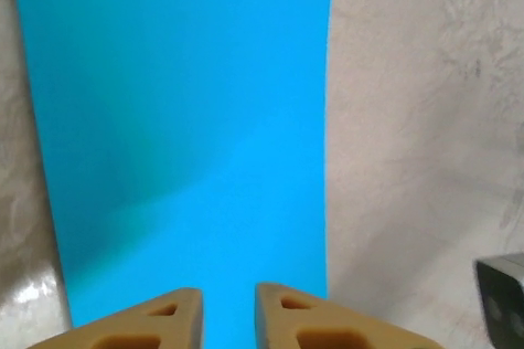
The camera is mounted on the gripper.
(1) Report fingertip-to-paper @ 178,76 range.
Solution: Roughly 5.3 centimeters
